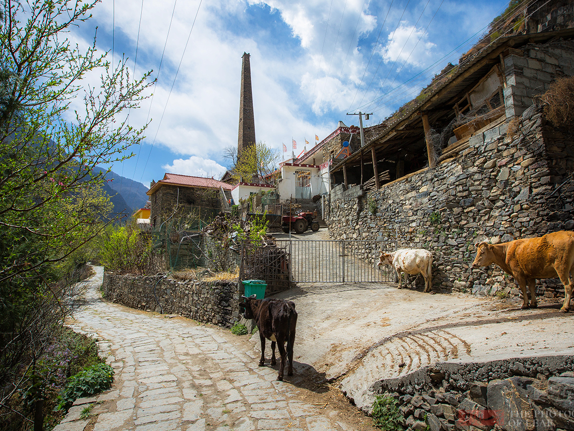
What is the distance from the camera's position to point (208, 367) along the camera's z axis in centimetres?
510

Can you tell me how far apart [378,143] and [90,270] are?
2546 centimetres

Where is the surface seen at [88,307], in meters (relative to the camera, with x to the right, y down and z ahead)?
(-8.93, 4.15, 14.12)

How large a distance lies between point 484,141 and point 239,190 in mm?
17922

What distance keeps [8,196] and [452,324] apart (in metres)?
5.92

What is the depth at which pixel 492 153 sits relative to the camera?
22.5 feet

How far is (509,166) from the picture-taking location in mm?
6386

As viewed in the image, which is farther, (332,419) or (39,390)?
(39,390)

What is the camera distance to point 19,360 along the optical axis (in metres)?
4.85

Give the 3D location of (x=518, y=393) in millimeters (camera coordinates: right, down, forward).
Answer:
(1671, 1281, 2136)

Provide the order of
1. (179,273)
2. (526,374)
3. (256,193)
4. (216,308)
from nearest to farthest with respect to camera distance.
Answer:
(526,374) → (216,308) → (179,273) → (256,193)

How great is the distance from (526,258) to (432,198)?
431 cm

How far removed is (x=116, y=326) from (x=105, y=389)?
17.5 ft

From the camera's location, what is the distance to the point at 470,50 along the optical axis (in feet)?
68.7

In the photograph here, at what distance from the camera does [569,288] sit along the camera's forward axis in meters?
4.19

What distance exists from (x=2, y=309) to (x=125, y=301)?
10620 mm

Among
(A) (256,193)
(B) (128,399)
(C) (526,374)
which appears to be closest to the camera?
(C) (526,374)

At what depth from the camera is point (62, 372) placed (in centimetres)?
528

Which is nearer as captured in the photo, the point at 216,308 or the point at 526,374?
the point at 526,374

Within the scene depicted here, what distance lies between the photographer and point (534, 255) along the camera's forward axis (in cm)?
453

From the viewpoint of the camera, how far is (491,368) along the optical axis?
2378 millimetres

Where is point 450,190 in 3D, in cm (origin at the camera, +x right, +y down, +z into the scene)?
(440, -67, 804)

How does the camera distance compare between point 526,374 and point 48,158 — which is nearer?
point 526,374
